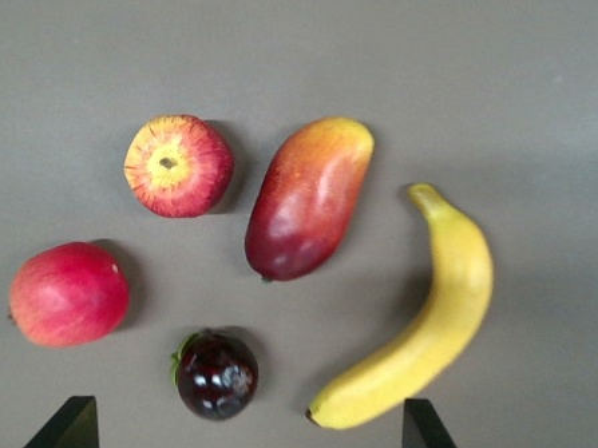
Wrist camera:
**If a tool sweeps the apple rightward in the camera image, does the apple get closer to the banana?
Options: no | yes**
yes

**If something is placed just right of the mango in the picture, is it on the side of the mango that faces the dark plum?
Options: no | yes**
no

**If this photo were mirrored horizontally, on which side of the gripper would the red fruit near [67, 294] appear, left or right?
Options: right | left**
right

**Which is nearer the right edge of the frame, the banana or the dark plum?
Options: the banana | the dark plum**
the banana

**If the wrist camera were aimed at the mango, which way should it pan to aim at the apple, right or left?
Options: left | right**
left

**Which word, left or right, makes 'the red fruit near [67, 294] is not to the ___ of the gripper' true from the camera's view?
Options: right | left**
right

